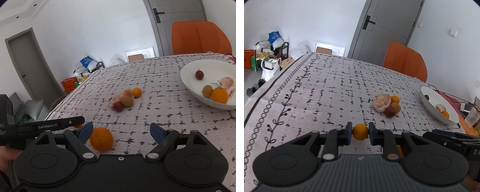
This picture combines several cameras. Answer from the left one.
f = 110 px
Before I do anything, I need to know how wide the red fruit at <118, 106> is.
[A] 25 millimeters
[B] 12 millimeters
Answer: A
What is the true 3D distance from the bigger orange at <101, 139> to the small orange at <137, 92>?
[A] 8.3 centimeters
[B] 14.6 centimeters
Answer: B
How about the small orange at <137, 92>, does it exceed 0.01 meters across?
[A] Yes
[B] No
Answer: A
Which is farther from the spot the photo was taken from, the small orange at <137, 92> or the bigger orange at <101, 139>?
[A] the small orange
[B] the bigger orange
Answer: A
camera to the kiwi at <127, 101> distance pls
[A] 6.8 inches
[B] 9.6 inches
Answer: B
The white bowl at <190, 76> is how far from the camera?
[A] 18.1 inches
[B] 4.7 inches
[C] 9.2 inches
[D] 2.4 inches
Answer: C
